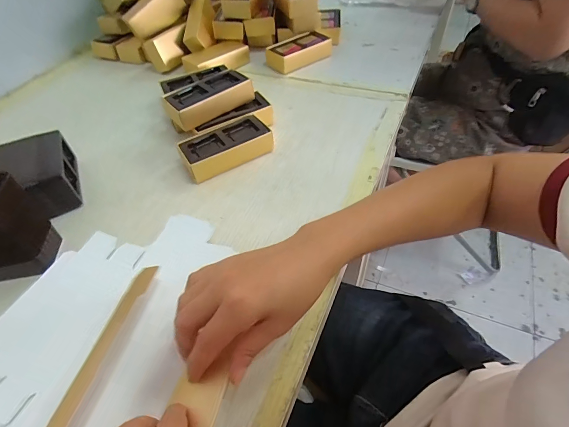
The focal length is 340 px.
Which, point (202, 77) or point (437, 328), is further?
point (202, 77)

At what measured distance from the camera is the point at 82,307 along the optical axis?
28.8 cm

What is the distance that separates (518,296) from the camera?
1053 mm

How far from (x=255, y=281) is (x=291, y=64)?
1.597 feet

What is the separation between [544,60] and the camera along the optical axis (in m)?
0.66

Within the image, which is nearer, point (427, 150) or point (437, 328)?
point (437, 328)

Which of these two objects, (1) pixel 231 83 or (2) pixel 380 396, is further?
(1) pixel 231 83

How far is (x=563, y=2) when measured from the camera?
540mm

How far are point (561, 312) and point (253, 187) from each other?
1.09m

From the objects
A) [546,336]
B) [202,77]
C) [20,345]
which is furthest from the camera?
[546,336]

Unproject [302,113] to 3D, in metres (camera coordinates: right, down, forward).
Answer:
(0.028, -0.154, 0.518)

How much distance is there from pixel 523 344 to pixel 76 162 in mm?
1170

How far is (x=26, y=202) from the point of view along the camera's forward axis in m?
0.32

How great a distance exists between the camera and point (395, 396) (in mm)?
387

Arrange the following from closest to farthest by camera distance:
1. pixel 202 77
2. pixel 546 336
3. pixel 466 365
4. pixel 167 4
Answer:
pixel 466 365 → pixel 202 77 → pixel 167 4 → pixel 546 336

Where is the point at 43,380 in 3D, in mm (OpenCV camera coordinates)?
(-183, 127, 255)

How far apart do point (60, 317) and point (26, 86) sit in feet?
1.93

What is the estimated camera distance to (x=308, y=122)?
0.50 metres

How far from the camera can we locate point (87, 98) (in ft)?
1.94

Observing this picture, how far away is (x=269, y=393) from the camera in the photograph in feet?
0.85

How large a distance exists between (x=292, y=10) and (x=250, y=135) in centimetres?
30.6

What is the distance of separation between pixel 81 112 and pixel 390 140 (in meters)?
0.50

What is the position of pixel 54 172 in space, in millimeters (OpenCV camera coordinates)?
(-261, -47, 380)
